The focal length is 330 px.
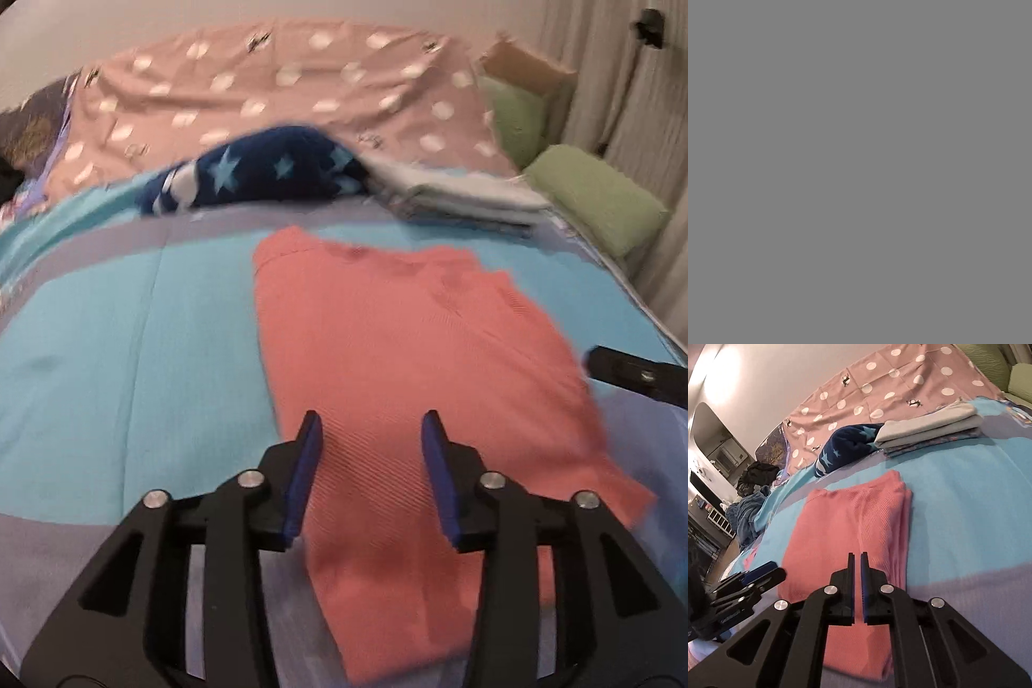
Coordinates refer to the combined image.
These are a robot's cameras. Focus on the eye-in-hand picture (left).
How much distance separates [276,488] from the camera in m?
0.078

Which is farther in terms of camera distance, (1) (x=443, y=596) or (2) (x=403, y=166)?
(2) (x=403, y=166)

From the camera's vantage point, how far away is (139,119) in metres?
0.633

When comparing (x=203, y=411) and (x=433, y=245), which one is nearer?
(x=203, y=411)

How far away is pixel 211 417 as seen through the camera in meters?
0.172

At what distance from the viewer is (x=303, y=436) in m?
0.103

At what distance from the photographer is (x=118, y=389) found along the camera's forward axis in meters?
0.173

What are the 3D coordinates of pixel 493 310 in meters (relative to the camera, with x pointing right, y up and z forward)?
(0.105, 0.024, 0.212)

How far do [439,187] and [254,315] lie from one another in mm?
238

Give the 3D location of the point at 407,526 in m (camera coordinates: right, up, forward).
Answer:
(0.025, -0.077, 0.119)

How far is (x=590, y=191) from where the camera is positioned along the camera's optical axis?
74.0 cm

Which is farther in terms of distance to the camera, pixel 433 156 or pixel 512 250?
pixel 433 156

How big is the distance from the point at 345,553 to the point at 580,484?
0.127 meters

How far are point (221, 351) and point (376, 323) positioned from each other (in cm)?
10.2

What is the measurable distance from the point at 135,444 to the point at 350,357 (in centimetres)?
13.4

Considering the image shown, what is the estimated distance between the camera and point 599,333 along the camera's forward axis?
0.264 meters

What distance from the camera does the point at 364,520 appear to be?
0.121m

